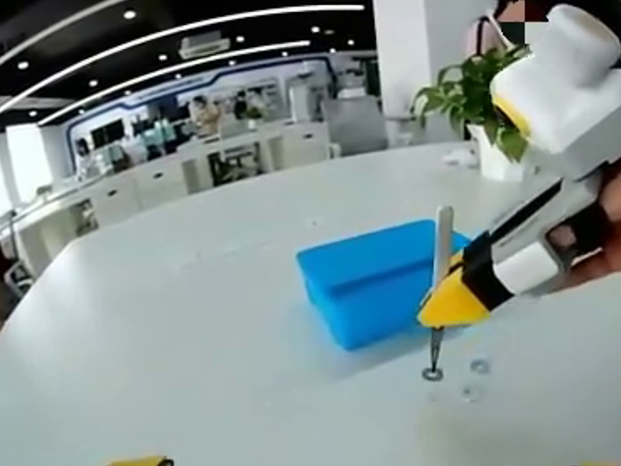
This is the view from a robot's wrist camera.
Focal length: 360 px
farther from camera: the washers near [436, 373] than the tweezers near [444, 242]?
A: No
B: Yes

B

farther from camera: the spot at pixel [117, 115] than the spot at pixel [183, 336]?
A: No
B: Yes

B

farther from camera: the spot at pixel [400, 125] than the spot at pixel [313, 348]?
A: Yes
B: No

A

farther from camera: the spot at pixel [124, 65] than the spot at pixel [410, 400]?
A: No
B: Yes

B

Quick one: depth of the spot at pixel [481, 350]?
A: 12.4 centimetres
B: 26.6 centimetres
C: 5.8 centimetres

B

